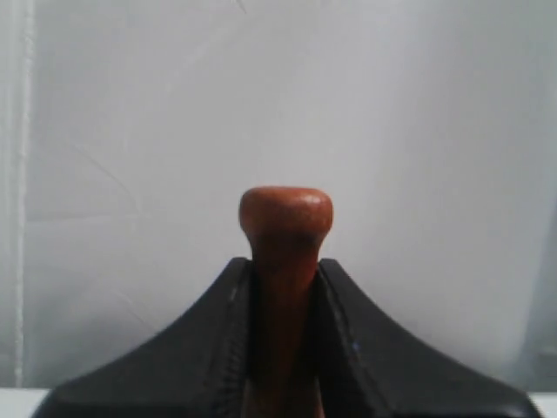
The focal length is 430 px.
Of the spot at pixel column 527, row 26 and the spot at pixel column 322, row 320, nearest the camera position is the spot at pixel column 322, row 320.
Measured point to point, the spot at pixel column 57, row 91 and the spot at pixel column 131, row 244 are 0.173 m apart.
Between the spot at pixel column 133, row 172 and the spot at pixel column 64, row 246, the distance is 0.108 m.
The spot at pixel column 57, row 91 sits 0.434 m from the camera.
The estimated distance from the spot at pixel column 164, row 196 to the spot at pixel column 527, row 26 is 0.429 m.
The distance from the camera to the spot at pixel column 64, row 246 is 0.459 m.
